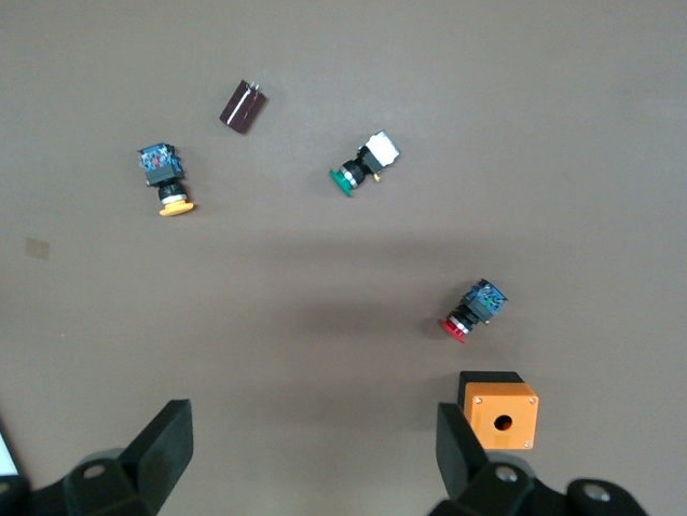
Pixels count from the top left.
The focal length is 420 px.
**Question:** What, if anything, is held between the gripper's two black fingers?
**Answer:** The gripper is holding nothing between its fingers.

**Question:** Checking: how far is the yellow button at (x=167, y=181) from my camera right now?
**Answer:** Approximately 48.1cm

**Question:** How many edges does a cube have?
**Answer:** Twelve edges

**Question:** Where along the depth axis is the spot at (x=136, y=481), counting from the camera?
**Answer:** Approximately 11.3cm

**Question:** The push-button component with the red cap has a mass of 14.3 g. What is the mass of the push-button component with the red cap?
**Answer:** Its mass is 14.3 g.

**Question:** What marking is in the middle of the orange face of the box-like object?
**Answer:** A round black hole

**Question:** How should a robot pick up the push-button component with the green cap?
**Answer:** Gently, gripping its body

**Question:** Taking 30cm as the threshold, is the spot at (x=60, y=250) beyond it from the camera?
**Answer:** Yes

